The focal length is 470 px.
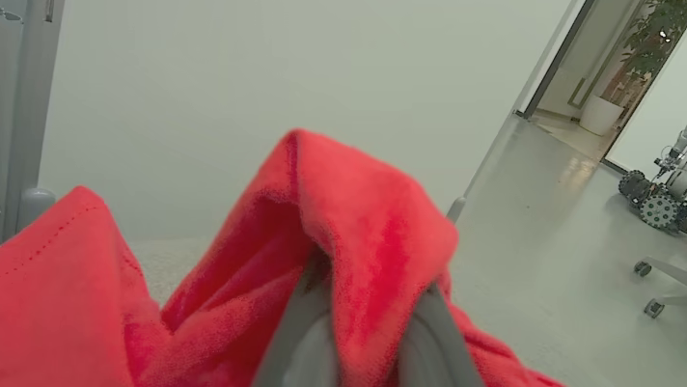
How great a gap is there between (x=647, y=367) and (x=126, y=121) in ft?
4.698

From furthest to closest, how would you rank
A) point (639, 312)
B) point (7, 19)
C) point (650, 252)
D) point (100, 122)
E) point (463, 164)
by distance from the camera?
point (650, 252), point (639, 312), point (463, 164), point (100, 122), point (7, 19)

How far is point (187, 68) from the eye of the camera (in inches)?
24.91

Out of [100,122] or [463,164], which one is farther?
[463,164]

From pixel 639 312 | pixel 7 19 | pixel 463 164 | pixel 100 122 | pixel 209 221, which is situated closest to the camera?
pixel 7 19

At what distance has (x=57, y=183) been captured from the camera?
61.5cm

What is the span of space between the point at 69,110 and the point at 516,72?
85.0cm

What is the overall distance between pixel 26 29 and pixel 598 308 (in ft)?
5.350

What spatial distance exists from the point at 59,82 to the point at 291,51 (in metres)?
0.309

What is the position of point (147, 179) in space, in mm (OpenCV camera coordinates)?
(-286, -18, 692)

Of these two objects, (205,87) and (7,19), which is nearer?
(7,19)

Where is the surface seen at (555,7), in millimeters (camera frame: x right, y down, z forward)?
(435, -382, 965)

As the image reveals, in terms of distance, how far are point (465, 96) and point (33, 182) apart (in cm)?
77.0

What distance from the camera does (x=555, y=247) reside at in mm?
1848

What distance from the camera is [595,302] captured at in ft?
5.046

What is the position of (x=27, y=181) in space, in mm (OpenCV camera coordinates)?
(-390, -14, 582)

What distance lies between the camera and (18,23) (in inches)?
19.34

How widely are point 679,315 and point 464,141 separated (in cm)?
125.3

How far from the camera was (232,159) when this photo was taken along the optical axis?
758 mm

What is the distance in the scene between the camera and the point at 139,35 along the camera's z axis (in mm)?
574

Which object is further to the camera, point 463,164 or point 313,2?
point 463,164

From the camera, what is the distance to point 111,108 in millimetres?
607

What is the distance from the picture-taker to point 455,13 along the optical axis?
2.742 feet
